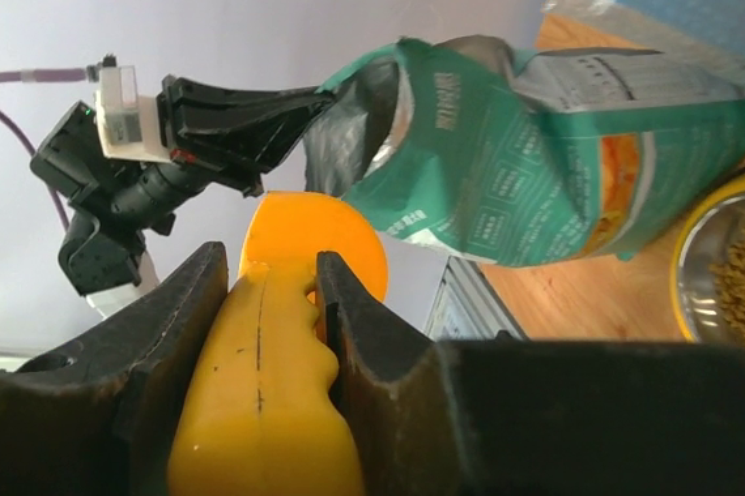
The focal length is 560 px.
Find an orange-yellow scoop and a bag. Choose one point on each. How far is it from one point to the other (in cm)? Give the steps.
Orange-yellow scoop: at (263, 445), depth ≈ 6.5 cm
Bag: at (520, 158), depth ≈ 40.5 cm
Gap across the image ≈ 17.6 cm
Depth gap = 40.5 − 6.5 = 34.0 cm
Total distance = √(gap across the image² + depth gap²) = √(17.6² + 34.0²) = 38.3 cm
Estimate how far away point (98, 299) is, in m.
0.518
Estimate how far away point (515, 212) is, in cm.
42.1
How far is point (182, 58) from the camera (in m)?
0.791
